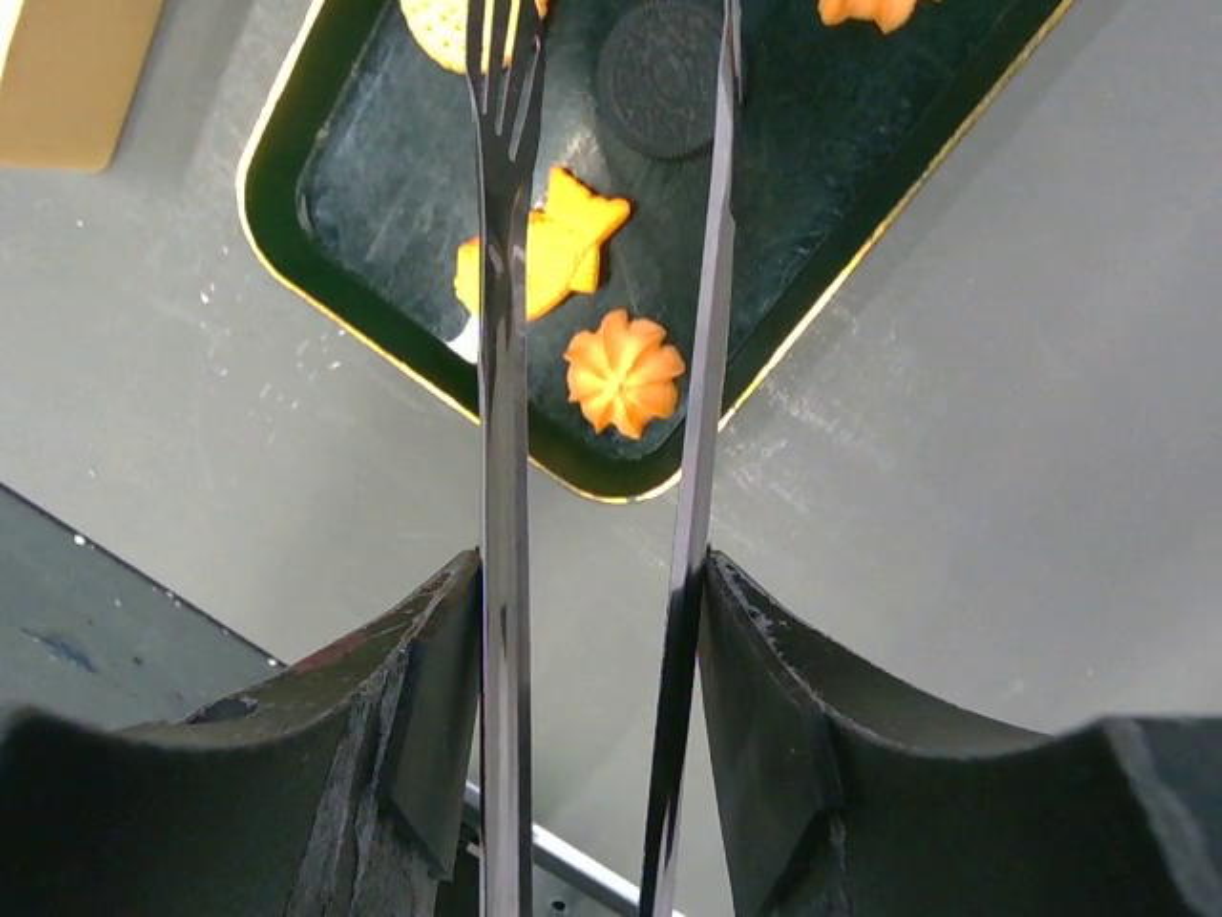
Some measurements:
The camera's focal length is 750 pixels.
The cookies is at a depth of 26 centimetres.
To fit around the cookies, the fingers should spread 4 centimetres.
